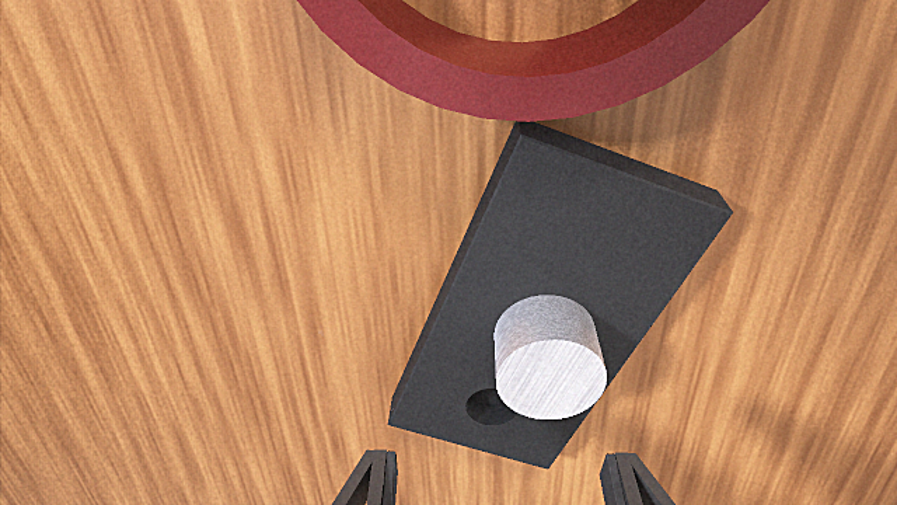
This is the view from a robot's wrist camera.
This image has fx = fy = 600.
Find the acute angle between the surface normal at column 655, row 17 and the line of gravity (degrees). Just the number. 90
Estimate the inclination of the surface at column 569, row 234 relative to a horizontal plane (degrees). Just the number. 0
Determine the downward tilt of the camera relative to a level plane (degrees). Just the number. 57
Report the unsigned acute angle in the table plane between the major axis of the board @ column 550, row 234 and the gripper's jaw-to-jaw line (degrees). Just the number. 70
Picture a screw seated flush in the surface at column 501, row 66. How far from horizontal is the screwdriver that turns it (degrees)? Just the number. 0
